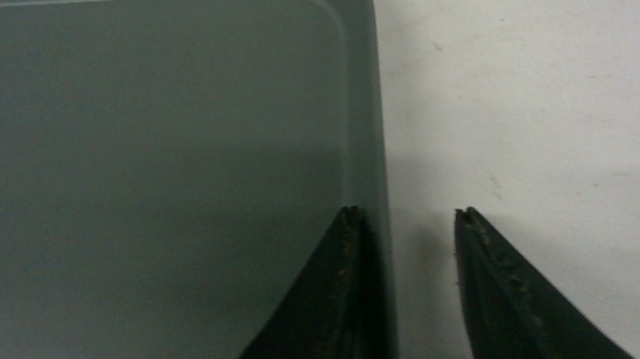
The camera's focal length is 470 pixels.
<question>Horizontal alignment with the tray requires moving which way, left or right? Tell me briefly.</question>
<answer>Left for the tray.</answer>
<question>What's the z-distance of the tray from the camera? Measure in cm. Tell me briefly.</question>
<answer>It's roughly 11.9 centimeters from the lens.</answer>
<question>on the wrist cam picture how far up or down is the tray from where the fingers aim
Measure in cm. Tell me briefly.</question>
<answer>Move 0.9 centimeters up.</answer>
